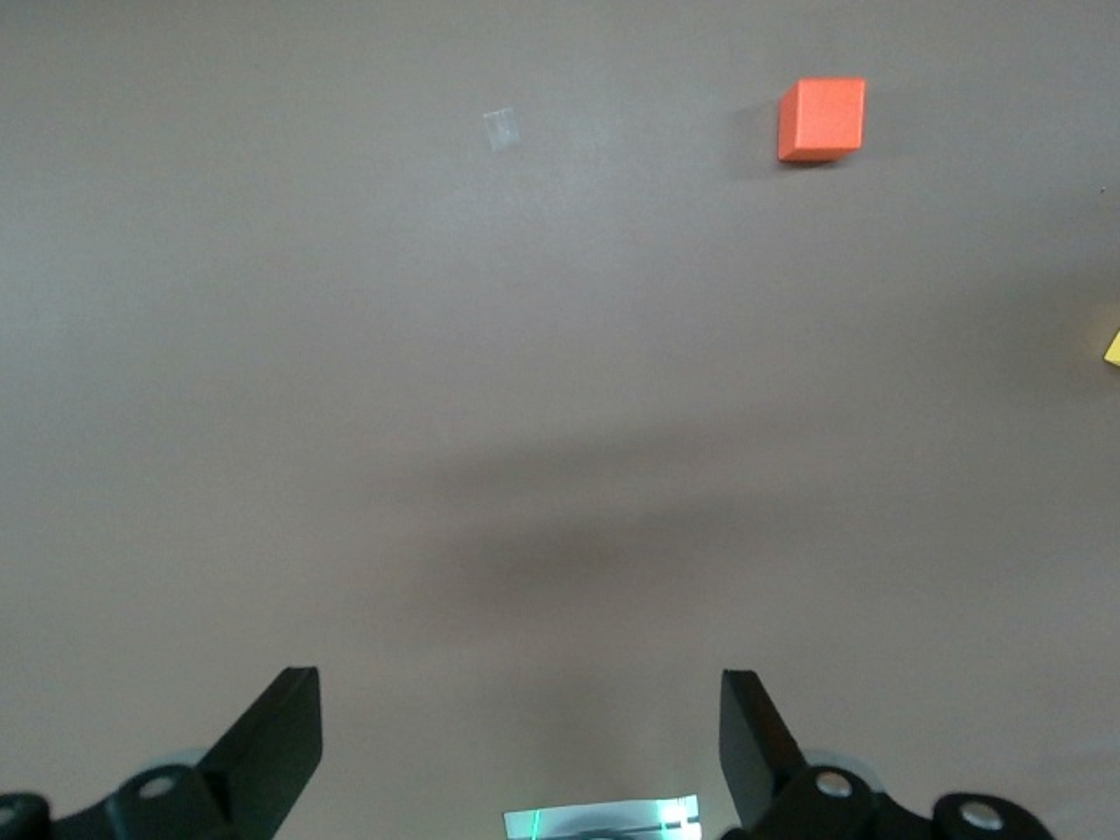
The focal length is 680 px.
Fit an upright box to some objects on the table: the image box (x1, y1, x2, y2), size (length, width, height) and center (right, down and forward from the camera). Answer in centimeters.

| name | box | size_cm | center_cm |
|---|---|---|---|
| orange cube | [779, 77, 866, 163] | [5.6, 5.3, 5.0] | [19.5, -22.5, 51.6] |

